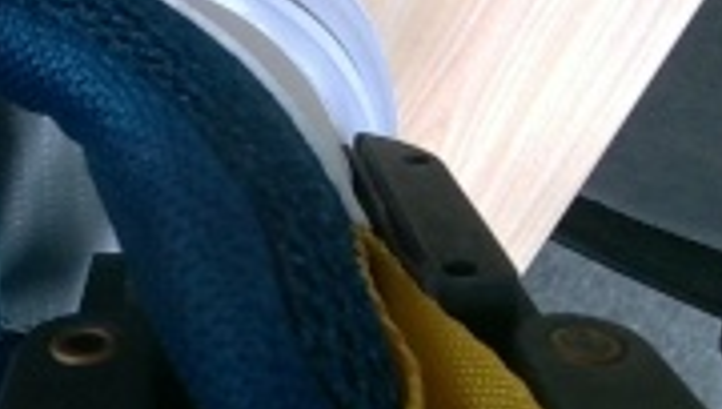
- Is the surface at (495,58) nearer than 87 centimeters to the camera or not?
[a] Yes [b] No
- a
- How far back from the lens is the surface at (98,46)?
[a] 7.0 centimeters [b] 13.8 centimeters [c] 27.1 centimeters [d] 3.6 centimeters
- a
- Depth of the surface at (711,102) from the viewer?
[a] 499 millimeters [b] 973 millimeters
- a
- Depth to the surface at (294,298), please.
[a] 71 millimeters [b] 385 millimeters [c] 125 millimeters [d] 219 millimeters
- a
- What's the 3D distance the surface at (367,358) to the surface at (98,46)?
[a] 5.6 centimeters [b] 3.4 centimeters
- b
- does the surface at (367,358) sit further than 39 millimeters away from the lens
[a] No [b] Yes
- b
